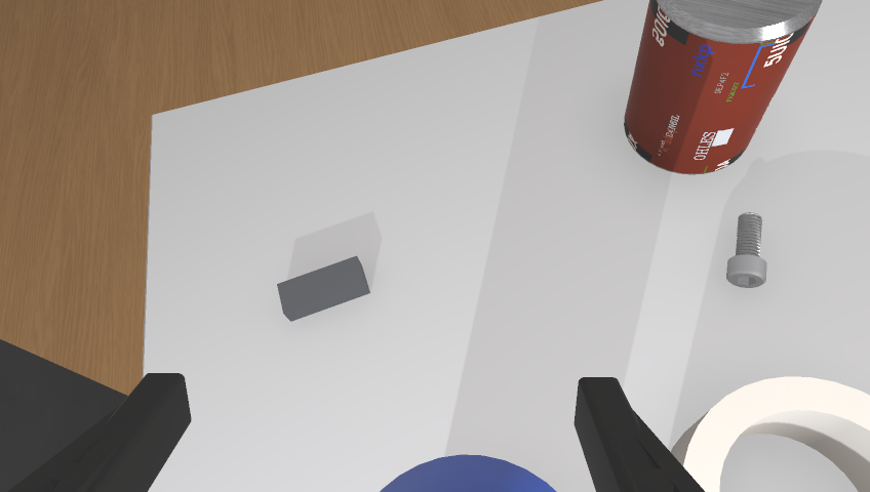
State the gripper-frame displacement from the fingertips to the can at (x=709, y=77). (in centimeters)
13.9 right, then 3.7 up, then 20.9 forward

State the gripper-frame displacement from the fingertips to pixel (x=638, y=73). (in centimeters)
11.8 right, then 3.6 up, then 25.3 forward

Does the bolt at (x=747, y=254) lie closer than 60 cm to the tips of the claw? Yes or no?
Yes

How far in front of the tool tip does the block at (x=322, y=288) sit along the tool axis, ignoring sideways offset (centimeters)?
22.1

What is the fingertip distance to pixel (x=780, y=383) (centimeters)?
21.4

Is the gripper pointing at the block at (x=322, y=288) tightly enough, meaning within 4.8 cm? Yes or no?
No

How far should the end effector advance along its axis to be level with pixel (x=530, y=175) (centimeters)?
27.6

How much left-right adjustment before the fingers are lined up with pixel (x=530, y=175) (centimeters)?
6.6 right

